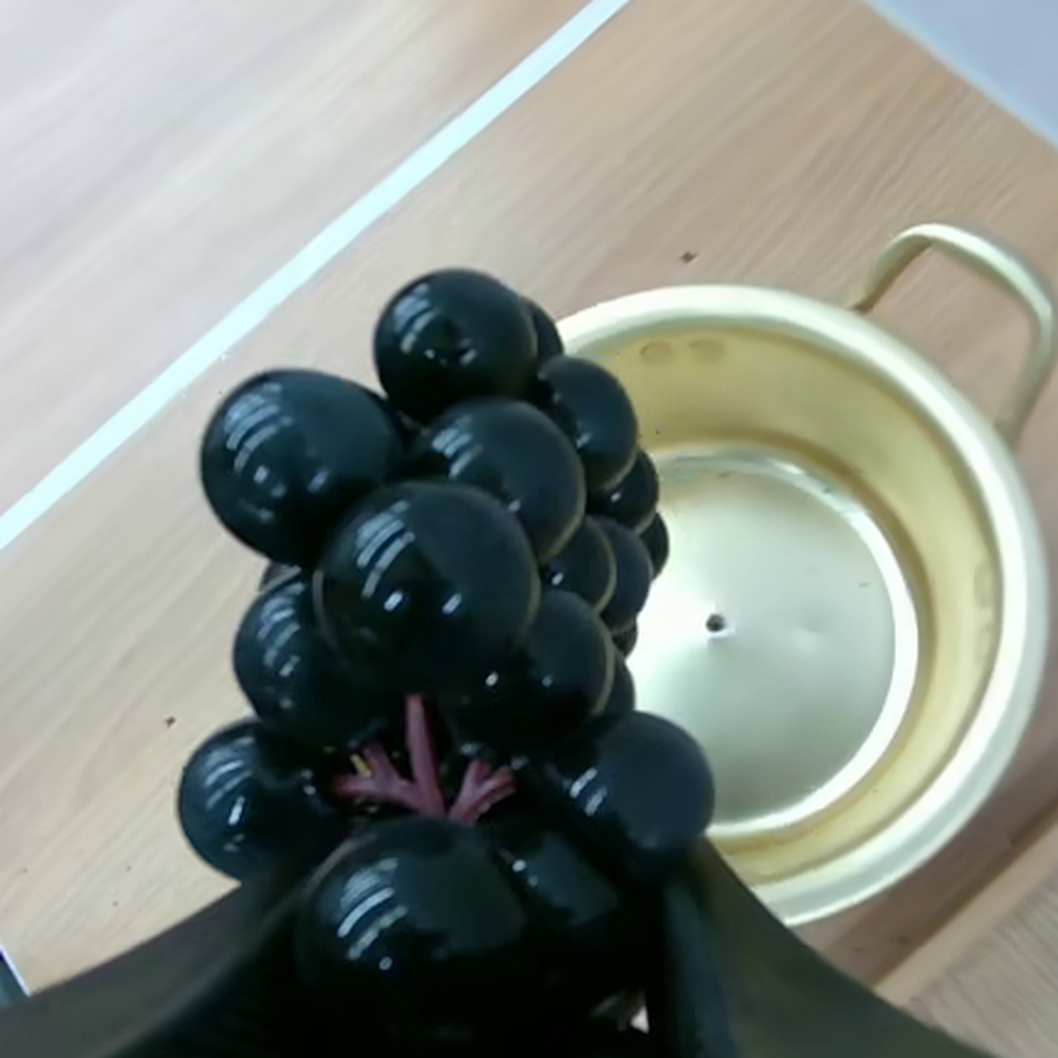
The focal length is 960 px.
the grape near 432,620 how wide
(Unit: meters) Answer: 0.021
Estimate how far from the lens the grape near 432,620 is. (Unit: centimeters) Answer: 9.1
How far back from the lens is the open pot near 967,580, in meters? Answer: 0.232
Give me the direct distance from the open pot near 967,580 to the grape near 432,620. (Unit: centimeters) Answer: 17.4
